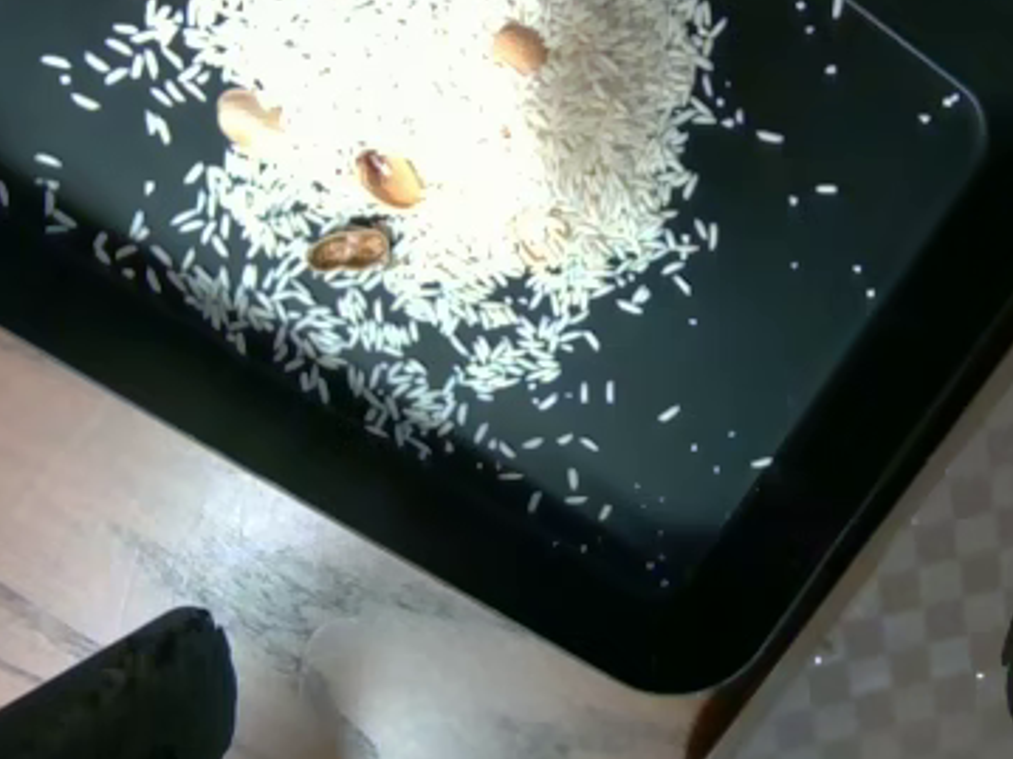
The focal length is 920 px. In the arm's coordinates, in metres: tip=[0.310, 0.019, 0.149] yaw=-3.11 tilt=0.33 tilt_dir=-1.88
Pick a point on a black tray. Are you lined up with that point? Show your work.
Black tray: pixel (822, 368)
Where the gripper would land: (545, 367)
Offset right in the picture ≈ 0.077 m
Offset up in the picture ≈ 0.000 m
Picture right, in the arm's axes = (cos(yaw), sin(yaw)) = (cos(-3.11), sin(-3.11)) = (-1.000, -0.032)
Picture up, in the arm's axes = (-sin(yaw), cos(yaw)) = (0.032, -1.000)
Move = offset right × picture right + offset up × picture up = 0.077 × (-1.000, -0.032) + 0.000 × (0.032, -1.000) = (-0.077, -0.002) m
Target = tip + move = (0.310, 0.019) + (-0.077, -0.002) = (0.233, 0.017) m
Length of the move = √((-0.077)² + (-0.002)²) = 0.077 m
Lined up (within 0.02 m)? 0.077 ≥ 0.02, so no
